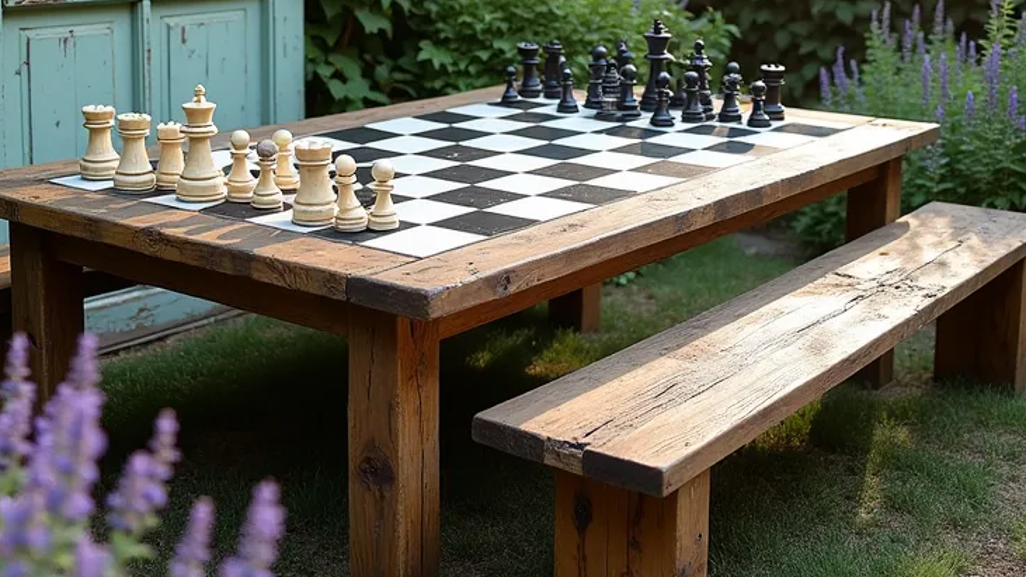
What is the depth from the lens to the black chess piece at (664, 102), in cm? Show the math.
Opposite edges: (667, 71), (661, 128)
True size across the view ≈ 17.0 cm
Size in the image = √((667 − 661)² + (128 − 71)²) = 57 px
Focal length ≈ 1400 px
Depth = focal length × true size ÷ size in the image = 1400 × 17.0 ÷ 57 = 417.5 cm
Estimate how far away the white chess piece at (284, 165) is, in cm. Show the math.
Opposite edges: (284, 128), (288, 193)
True size across the view ≈ 15.1 cm
Size in the image = √((288 − 284)² + (193 − 128)²) = 65 px
Depth = focal length × true size ÷ size in the image = 1400 × 15.1 ÷ 65 = 325.2 cm
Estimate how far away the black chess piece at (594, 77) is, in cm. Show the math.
Opposite edges: (600, 44), (593, 110)
True size across the view ≈ 21.1 cm
Size in the image = √((600 − 593)² + (110 − 44)²) = 66 px
Depth = focal length × true size ÷ size in the image = 1400 × 21.1 ÷ 66 = 447.6 cm
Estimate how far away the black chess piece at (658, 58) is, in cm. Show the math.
Opposite edges: (656, 18), (650, 111)
True size across the view ≈ 28.7 cm
Size in the image = √((656 − 650)² + (111 − 18)²) = 93 px
Depth = focal length × true size ÷ size in the image = 1400 × 28.7 ÷ 93 = 432.0 cm
